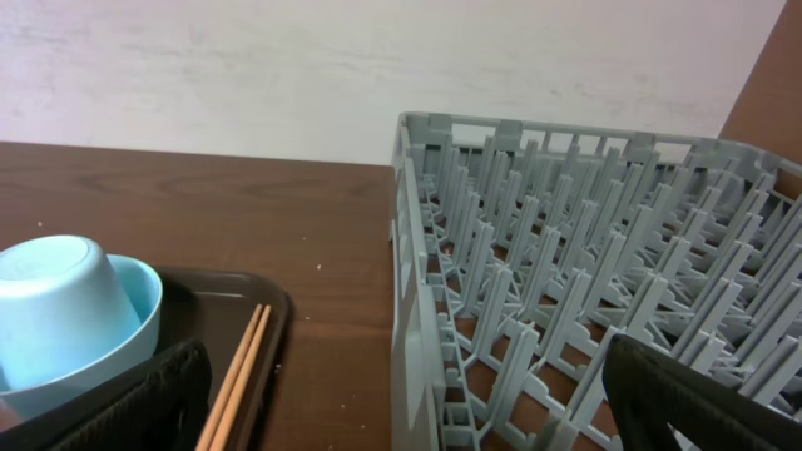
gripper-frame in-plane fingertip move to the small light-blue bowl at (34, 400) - 18.6 cm left, 9.7 cm down
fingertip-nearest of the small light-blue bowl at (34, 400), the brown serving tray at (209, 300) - The small light-blue bowl
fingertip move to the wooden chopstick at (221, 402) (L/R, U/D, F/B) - 11.0 cm left, 13.5 cm down, 11.0 cm forward
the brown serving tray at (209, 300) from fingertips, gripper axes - 15.8 cm left, 12.8 cm down, 20.9 cm forward
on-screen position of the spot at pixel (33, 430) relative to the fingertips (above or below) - Below
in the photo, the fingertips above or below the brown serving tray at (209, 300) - Below
